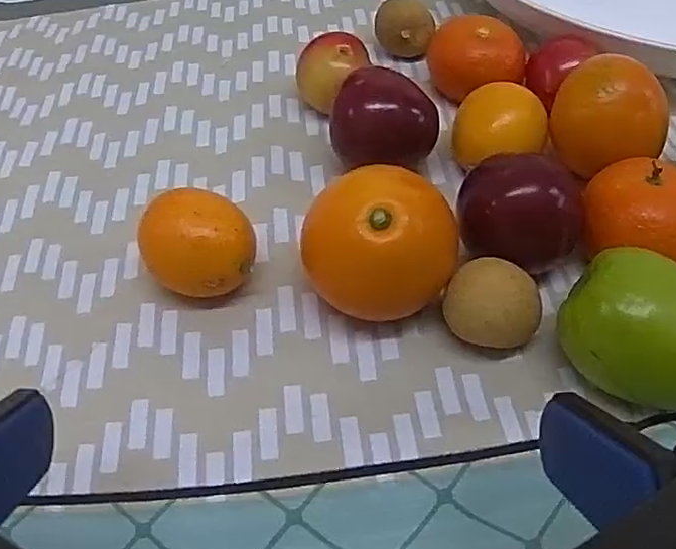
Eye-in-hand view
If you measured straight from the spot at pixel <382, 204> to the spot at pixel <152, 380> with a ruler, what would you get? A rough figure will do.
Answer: 79 millimeters.
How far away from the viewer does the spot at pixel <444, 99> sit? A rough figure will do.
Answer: 287 millimeters.
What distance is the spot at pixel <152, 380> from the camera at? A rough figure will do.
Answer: 201 millimeters.
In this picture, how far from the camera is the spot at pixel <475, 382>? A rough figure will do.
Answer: 199 millimeters.
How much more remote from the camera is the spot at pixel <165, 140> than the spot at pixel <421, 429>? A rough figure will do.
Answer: 84 millimeters.
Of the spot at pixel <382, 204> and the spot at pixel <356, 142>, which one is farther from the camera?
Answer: The spot at pixel <356, 142>.
